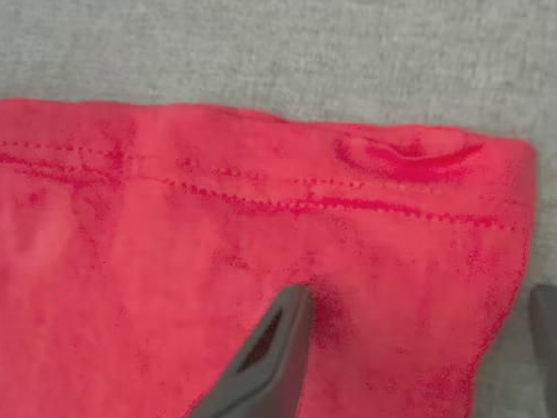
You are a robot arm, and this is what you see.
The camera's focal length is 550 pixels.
Assess if the garment seen at <393, 197> is at a larger distance from the camera than the surface at <118, 33>. Write 1 for yes and 0 for no. Answer: 0
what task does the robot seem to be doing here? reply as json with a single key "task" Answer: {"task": "handling or folding a piece of fabric"}
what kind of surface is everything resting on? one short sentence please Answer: it's a plain grey surface that looks like woven fabric.
Camera distance of the surface at <400, 139> in cm? Answer: 13.2 centimetres.
From the camera's point of view, which is nearer: the surface at <357, 22> or the surface at <115, 56>? Answer: The surface at <357, 22>.
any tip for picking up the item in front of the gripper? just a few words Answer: pinch an edge gently
